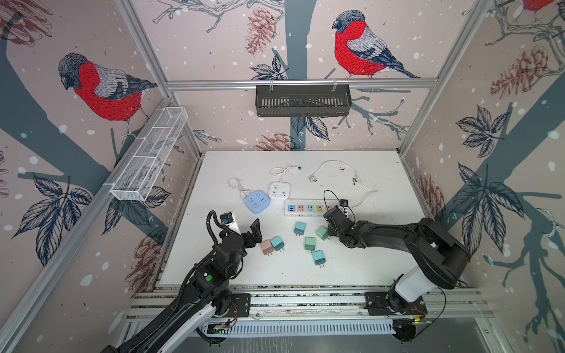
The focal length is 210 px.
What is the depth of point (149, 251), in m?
0.86
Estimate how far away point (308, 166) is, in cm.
114.9
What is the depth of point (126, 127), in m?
0.76
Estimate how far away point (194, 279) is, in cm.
56.9
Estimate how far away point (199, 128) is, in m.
1.15
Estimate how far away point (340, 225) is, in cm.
72.3
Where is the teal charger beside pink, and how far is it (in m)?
(277, 243), 0.874 m
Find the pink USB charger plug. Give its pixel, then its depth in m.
(267, 247), 0.862 m
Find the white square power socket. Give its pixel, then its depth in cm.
(277, 189), 103.9 cm
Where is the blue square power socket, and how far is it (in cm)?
(258, 201), 100.1 cm
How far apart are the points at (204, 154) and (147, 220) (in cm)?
49.1
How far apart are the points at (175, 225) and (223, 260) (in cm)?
56.3
